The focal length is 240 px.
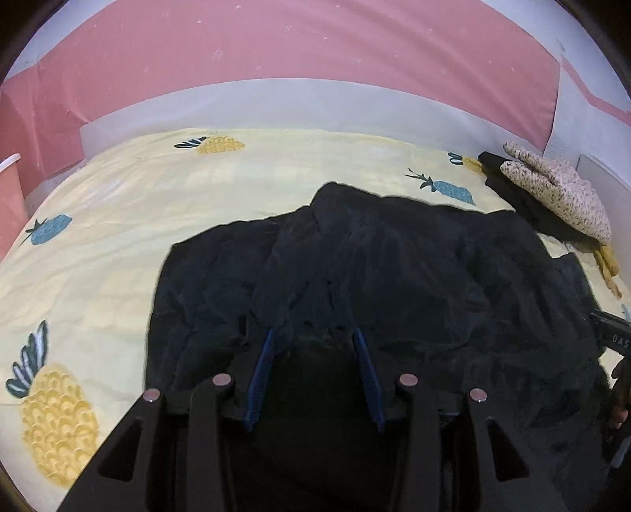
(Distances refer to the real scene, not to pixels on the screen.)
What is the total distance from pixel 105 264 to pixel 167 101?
0.555 meters

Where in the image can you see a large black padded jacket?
(374, 276)

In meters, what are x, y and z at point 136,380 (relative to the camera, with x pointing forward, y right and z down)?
(0.126, -0.126, 0.079)

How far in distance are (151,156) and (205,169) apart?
7.47 inches

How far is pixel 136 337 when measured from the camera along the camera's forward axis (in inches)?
5.97

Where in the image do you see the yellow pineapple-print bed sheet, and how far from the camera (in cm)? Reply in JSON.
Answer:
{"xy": [118, 221], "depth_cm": 26.3}

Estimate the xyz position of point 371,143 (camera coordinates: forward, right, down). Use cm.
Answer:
(53.9, 15.0, -31.9)

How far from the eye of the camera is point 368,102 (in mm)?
514

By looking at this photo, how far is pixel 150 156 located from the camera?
0.422m

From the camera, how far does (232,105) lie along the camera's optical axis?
0.505 m

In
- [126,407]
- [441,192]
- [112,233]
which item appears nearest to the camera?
[126,407]

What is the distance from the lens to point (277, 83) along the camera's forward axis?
475mm

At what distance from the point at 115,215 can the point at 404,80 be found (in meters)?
0.712

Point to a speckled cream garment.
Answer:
[556,188]

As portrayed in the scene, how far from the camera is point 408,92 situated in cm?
48.4

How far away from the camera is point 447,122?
53.3 cm

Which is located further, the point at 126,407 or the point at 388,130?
the point at 388,130

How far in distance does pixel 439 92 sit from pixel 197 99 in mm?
663

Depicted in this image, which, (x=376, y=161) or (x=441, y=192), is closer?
(x=441, y=192)

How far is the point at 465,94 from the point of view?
0.458 m
